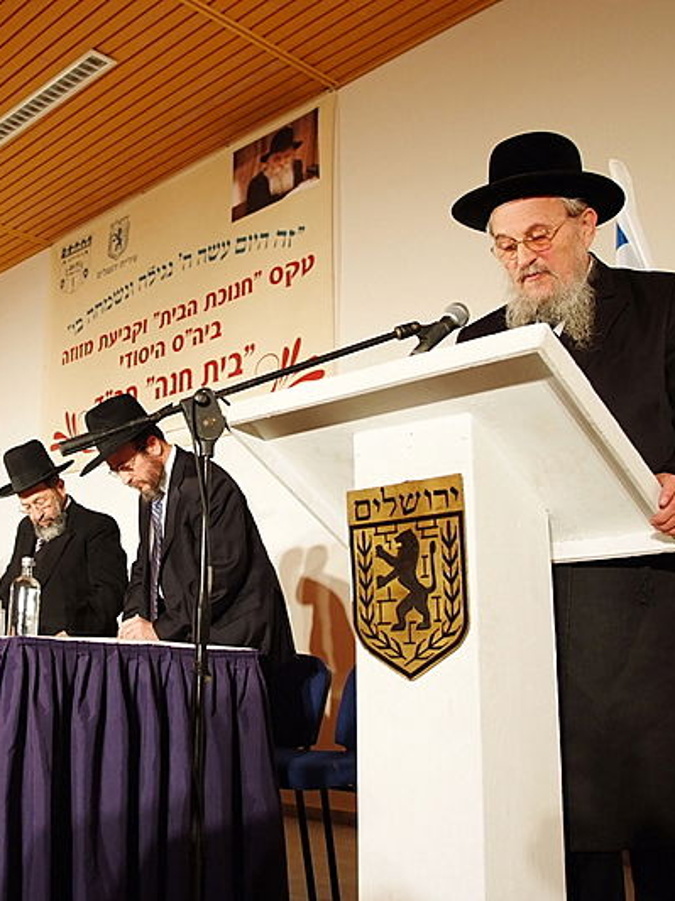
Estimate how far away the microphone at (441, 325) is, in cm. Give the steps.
Opposite edges: (411, 353), (469, 310)
Physical size across the line of sight ≈ 14.2 cm
Size in the image = √((469 - 411)² + (353 - 310)²) = 72 px
Focal length ≈ 980 px
Distance from the camera = focal length × physical size / size in the image = 980 × 14.2 / 72 = 193.3 cm
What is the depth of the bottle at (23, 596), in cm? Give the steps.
Opposite edges: (26, 556), (21, 636)
Physical size across the line of sight ≈ 26.1 cm
Size in the image = √((26 - 21)² + (636 - 556)²) = 80 px
Distance from the camera = focal length × physical size / size in the image = 980 × 26.1 / 80 = 319.7 cm
